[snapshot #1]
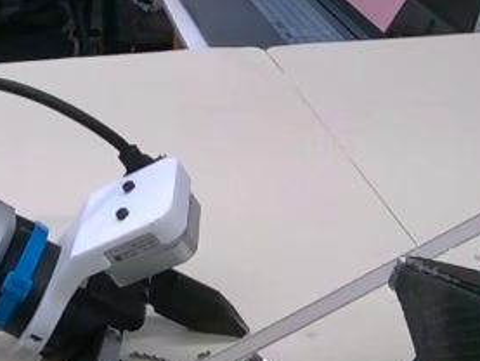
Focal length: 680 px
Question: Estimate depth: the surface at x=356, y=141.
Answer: Roughly 22.0 in from the viewpoint.

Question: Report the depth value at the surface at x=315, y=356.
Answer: 14.2 in, roughly.

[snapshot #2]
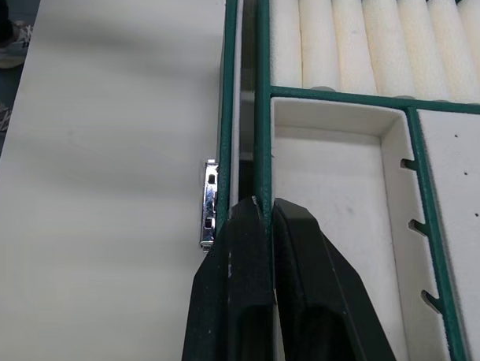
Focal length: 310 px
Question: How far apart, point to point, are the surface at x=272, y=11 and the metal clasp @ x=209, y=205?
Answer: Straight line: 3.6 in.

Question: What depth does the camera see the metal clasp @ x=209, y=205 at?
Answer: It's 4.5 in away.

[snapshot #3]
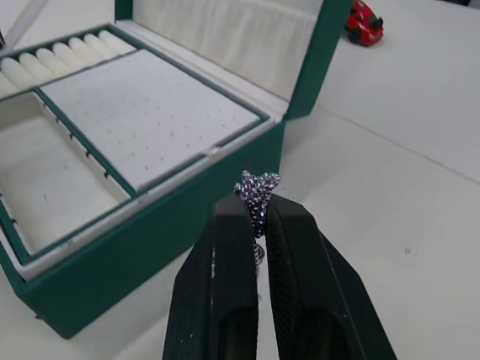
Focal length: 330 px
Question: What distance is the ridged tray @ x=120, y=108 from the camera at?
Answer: Somewhere near 8.4 in.

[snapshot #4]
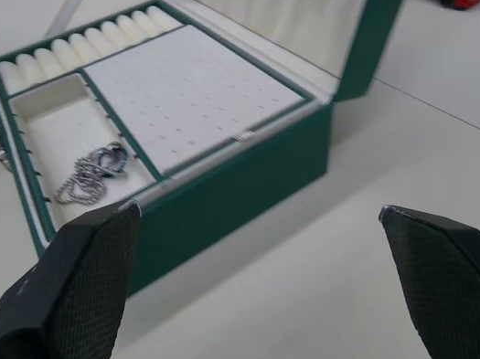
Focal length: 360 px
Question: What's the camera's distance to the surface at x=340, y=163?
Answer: It's 9.7 in away.

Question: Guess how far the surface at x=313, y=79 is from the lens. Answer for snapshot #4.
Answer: It's 8.4 in away.

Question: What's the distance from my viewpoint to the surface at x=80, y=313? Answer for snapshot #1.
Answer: I'd say 11.3 in.

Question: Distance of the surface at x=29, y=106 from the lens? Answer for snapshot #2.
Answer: 7.2 in, roughly.

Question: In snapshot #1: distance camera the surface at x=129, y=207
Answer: It's roughly 11.0 in from the lens.

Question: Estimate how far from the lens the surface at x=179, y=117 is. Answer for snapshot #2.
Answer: Roughly 7.5 in from the viewpoint.

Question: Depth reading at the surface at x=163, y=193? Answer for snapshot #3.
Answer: It's about 6.5 in away.

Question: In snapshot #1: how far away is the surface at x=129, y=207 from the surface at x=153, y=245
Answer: Around 0.9 in.

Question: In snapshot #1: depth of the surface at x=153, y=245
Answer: Depth: 10.6 in.

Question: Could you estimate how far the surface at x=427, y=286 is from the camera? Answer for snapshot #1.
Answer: Approximately 4.0 in.

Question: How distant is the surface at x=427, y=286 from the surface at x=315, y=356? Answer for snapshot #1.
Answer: Best guess: 10.6 in.

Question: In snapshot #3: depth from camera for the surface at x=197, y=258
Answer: About 2.8 in.

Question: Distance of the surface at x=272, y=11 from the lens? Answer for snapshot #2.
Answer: Depth: 5.4 in.

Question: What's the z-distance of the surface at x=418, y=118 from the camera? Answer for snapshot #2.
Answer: It's about 4.6 in away.

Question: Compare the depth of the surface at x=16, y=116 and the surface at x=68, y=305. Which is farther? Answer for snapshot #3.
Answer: The surface at x=16, y=116, I'd say.

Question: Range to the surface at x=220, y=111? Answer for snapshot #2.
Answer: I'd say 4.9 in.

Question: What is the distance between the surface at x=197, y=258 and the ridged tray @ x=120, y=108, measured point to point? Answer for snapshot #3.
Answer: Straight line: 6.7 in.

